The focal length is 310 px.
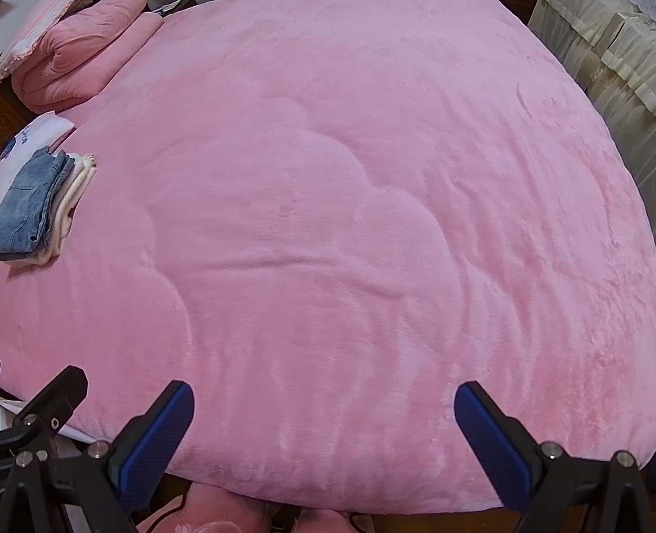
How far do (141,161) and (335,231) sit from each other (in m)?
0.426

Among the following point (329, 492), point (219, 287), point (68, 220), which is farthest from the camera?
point (68, 220)

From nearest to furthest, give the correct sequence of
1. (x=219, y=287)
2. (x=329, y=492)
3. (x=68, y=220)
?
(x=329, y=492), (x=219, y=287), (x=68, y=220)

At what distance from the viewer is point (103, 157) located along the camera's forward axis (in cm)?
54.8

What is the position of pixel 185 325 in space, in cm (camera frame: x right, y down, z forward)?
(-17.3, 6.9, 34.3)

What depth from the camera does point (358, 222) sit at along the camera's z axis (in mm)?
353

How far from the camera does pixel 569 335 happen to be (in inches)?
10.18

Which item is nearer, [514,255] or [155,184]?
[514,255]

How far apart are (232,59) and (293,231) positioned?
543mm

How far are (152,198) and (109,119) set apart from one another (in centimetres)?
48.0

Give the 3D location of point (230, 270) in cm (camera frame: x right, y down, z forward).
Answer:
(-11.6, 0.3, 36.0)

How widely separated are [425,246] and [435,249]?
0.012 m

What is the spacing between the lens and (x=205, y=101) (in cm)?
53.0

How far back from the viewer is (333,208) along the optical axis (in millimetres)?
365

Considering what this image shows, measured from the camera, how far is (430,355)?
28.0 centimetres

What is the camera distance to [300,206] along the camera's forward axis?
374mm

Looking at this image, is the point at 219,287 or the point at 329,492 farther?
the point at 219,287

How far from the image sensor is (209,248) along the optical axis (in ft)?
1.237

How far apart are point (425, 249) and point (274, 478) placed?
11.31 inches

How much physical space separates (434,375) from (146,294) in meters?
0.371

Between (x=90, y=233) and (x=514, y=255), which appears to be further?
(x=90, y=233)

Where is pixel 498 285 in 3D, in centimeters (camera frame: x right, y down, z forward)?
(17.9, 1.7, 29.1)

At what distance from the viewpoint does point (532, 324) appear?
27.1 centimetres
